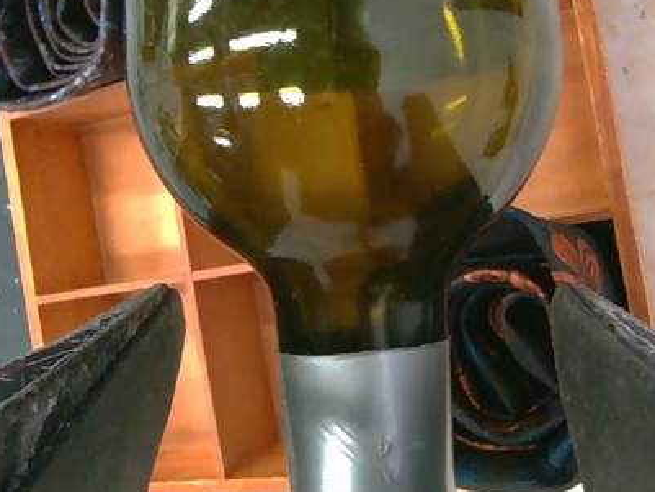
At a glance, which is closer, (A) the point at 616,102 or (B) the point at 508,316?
(B) the point at 508,316

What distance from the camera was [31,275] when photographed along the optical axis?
0.33 meters

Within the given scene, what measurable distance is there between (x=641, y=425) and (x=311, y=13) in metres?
0.07

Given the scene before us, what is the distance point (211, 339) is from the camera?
0.987 feet

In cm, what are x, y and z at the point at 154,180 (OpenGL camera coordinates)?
(-8.4, 3.2, -35.2)

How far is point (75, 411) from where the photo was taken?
4.02 inches

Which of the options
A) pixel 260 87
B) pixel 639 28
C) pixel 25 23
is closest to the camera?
pixel 260 87

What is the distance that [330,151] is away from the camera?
0.317ft

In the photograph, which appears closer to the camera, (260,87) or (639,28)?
(260,87)

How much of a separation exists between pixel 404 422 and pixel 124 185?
0.925ft

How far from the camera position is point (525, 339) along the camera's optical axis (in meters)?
0.23

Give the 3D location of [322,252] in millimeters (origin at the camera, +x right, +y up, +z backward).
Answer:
(0, -1, -104)

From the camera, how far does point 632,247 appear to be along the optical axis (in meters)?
0.22

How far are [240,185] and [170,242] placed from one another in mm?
255

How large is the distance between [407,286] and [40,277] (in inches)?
10.45

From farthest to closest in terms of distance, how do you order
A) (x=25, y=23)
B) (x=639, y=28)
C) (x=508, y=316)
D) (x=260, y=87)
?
1. (x=25, y=23)
2. (x=639, y=28)
3. (x=508, y=316)
4. (x=260, y=87)

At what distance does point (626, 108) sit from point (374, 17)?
204mm

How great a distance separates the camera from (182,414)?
1.162 ft

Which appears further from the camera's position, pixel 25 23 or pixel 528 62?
pixel 25 23

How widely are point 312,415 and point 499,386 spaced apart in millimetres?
157

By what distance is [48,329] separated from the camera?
1.087 ft

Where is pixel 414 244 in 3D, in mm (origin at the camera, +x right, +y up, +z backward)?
(13, 0, -104)

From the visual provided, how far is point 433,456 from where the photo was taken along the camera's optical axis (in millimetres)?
110
